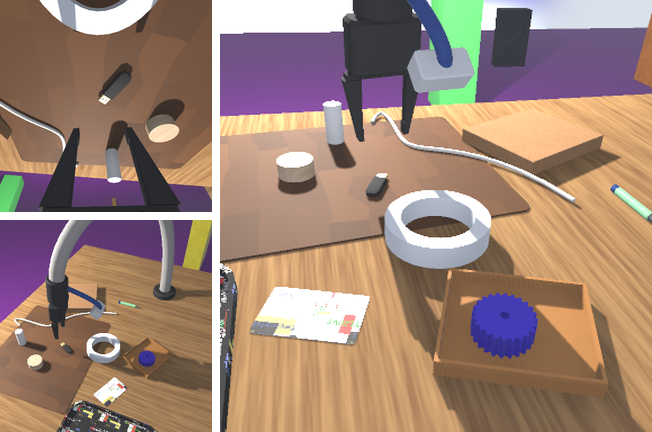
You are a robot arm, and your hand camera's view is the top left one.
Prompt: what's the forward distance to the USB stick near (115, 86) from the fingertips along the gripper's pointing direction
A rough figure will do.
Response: About 5cm.

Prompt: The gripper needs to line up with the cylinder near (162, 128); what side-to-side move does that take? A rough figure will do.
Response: Right 9cm.

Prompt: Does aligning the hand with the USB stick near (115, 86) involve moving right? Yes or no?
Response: Yes.

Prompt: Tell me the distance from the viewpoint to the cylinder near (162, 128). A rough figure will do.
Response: About 21cm.

